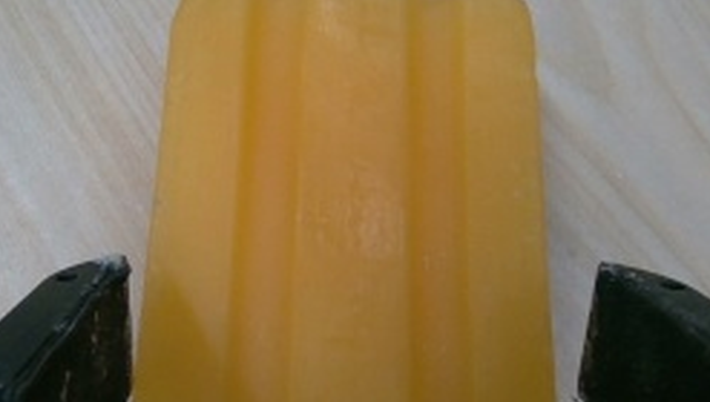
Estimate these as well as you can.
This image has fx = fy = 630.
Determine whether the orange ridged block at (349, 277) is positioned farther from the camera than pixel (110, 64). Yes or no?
no
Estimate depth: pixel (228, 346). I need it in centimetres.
10.5
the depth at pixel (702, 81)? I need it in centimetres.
16.5
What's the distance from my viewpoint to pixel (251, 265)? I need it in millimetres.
110
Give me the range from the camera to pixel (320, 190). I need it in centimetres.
11.4
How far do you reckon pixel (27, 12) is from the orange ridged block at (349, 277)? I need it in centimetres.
10.5
